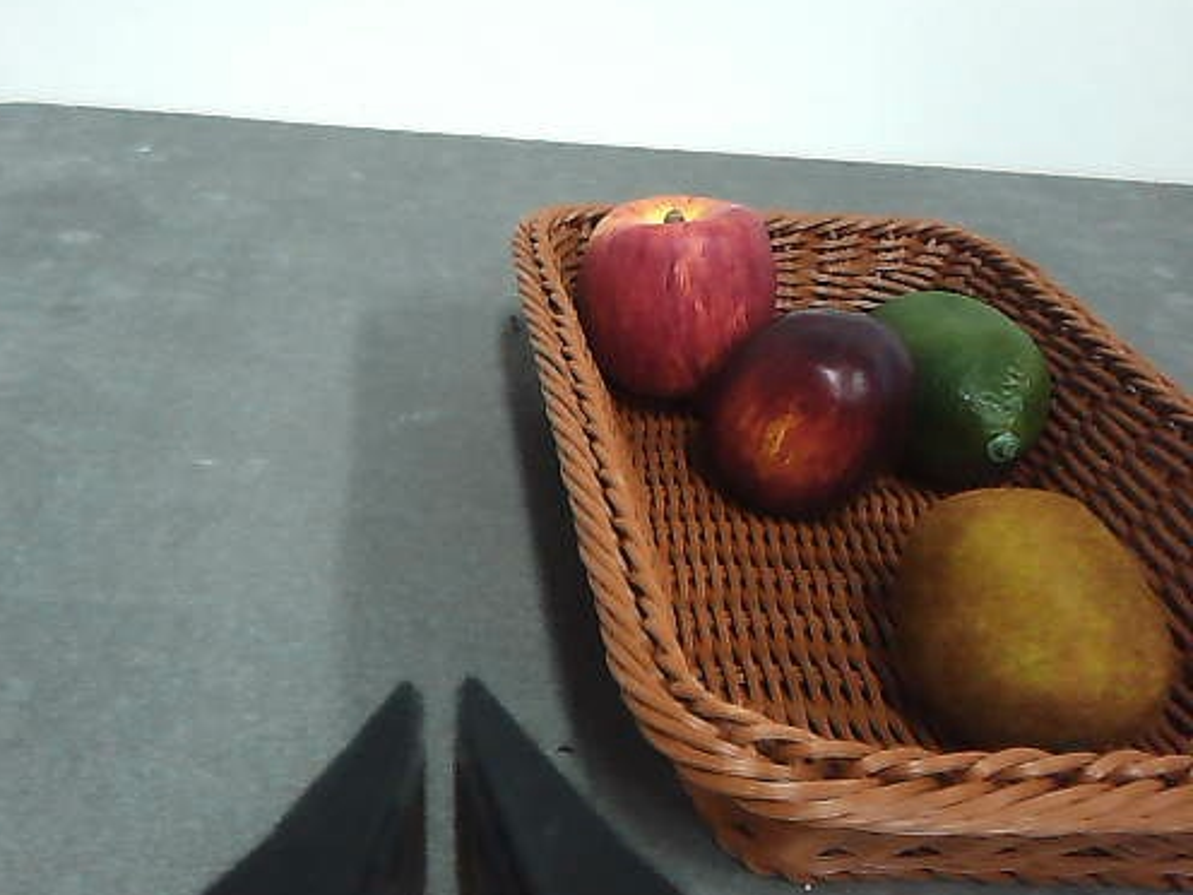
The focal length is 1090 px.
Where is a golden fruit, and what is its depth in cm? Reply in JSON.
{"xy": [1030, 621], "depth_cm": 24.9}
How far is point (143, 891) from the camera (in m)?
0.23
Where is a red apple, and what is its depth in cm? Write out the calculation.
Position in the image: (677, 294)
Opposite edges: (675, 198), (675, 398)
Size in the image = 398 - 198 = 200 px
Actual size ~ 7.0 cm
Depth = focal length * actual size / size in the image = 1090 * 7.0 / 200 = 38.1 cm
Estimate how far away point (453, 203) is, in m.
0.60
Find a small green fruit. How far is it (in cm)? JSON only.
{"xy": [965, 383], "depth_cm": 34.3}
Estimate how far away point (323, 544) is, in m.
0.34
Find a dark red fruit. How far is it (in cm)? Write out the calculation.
Position in the image: (806, 410)
Opposite edges: (726, 486), (896, 333)
Size in the image = sqrt((896 - 726)**2 + (486 - 333)**2) = 229 px
Actual size ~ 6.9 cm
Depth = focal length * actual size / size in the image = 1090 * 6.9 / 229 = 32.8 cm
